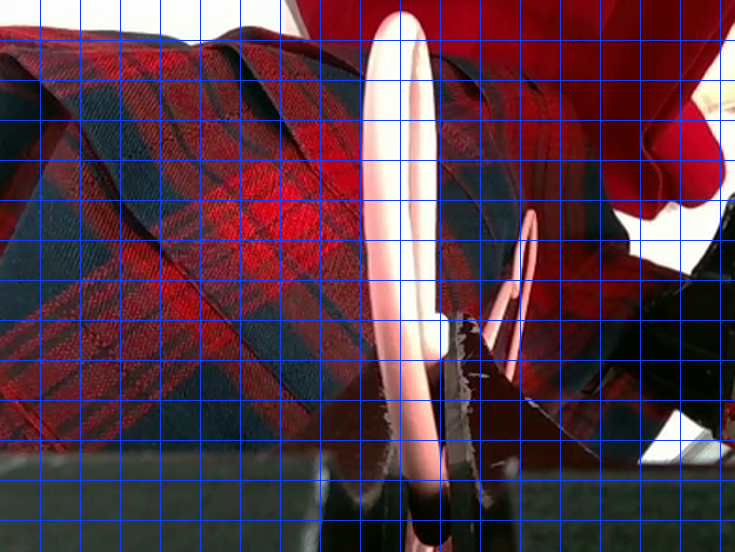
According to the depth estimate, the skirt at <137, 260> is 212 mm from the camera.
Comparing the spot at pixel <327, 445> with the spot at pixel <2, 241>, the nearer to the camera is the spot at pixel <327, 445>.
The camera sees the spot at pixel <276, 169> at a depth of 233 mm.
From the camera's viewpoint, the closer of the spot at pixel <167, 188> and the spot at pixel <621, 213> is the spot at pixel <167, 188>.
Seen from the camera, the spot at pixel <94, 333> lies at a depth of 203 mm.
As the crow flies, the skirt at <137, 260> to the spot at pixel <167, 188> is 23 mm.
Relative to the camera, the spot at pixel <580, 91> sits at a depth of 372 mm.
